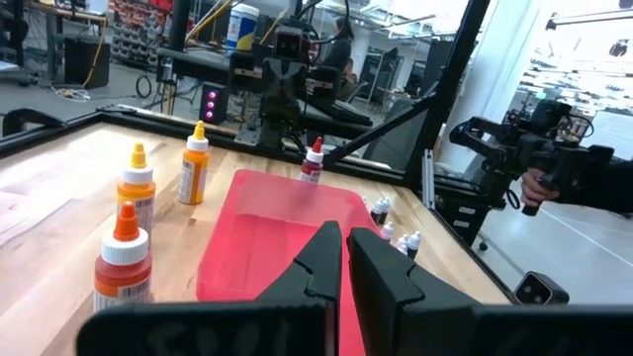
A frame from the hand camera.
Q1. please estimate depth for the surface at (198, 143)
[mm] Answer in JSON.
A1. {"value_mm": 458}

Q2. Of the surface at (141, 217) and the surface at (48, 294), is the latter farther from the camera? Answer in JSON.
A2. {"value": false}

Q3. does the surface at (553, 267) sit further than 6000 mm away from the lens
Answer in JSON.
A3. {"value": false}

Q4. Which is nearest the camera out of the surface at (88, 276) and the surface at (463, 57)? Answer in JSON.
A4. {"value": "surface at (88, 276)"}

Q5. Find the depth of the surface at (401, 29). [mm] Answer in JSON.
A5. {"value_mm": 4029}

